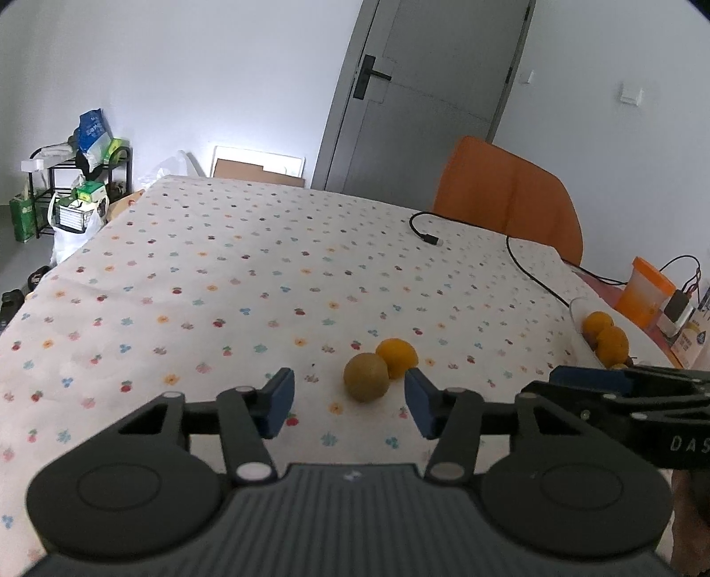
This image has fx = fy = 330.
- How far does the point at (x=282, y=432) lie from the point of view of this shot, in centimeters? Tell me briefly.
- 14.7 cm, roughly.
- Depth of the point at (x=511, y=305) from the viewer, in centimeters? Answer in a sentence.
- It's 32.5 cm away.
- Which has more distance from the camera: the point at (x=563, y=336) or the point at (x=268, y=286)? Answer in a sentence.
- The more distant is the point at (x=563, y=336).
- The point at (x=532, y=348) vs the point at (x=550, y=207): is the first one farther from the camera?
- no
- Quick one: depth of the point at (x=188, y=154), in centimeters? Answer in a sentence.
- The camera is 138.6 cm from the point at (x=188, y=154).
